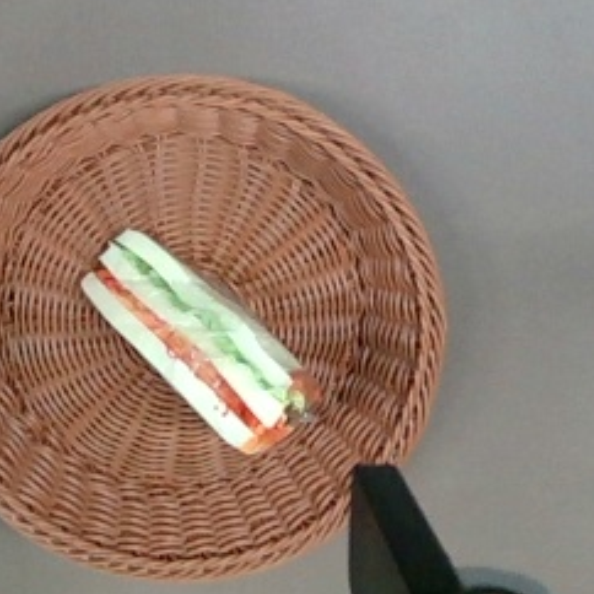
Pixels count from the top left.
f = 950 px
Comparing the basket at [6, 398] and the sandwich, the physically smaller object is the sandwich.
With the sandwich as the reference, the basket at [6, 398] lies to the left in the picture.
